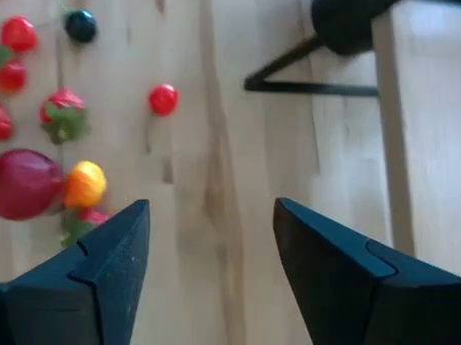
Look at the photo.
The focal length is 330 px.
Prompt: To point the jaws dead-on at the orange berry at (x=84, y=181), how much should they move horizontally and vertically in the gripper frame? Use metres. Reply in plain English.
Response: The sideways and vertical offset from the gripper's axis to the orange berry at (x=84, y=181) is 0.080 metres to the left and 0.036 metres down.

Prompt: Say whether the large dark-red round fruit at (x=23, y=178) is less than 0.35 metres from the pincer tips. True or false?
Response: True

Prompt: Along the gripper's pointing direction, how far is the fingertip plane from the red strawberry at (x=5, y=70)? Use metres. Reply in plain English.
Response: Around 0.142 metres to go.

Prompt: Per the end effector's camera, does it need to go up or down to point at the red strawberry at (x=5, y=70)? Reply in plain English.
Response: The gripper should go up.

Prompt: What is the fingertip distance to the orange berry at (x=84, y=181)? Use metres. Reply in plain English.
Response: Estimated at 0.141 metres.

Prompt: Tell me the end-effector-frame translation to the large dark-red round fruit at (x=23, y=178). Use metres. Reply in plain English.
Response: Move 0.111 metres to the left, 0.025 metres down and 0.089 metres forward.

